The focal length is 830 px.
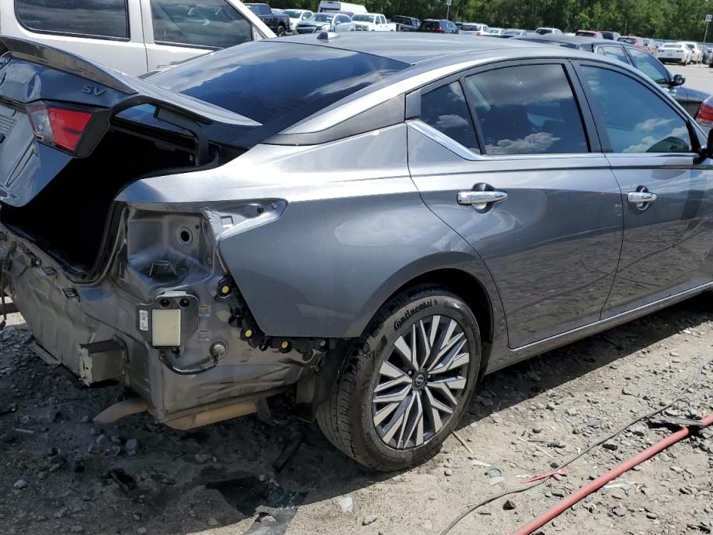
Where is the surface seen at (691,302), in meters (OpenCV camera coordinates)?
(2.43, 0.25, 5.99)

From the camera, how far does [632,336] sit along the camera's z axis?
5301mm

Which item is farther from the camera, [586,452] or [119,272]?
[586,452]

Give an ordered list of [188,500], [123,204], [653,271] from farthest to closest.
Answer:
1. [653,271]
2. [188,500]
3. [123,204]

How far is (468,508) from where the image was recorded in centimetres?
336

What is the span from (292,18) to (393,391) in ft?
157

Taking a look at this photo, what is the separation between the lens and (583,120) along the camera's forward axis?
408cm

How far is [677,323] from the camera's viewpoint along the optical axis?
556 centimetres

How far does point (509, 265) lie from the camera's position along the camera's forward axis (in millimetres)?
3583

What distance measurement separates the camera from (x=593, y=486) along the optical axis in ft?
11.5

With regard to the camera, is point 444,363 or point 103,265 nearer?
point 103,265

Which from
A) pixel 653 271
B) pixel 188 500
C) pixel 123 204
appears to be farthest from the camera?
pixel 653 271

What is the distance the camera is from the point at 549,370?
4.67 metres

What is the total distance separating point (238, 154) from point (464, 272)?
3.55 feet

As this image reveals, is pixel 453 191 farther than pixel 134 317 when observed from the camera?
Yes

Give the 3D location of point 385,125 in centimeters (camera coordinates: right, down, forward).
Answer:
(11, -56, 324)

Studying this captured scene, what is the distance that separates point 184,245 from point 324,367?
74 cm

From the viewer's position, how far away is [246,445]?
371 centimetres

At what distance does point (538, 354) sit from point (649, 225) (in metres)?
0.89

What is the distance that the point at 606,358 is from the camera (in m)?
4.92

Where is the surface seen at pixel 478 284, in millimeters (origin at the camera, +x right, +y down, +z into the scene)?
(517, 72, 3525)

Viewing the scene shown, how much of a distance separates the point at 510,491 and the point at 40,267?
6.92ft

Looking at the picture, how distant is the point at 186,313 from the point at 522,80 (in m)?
2.03
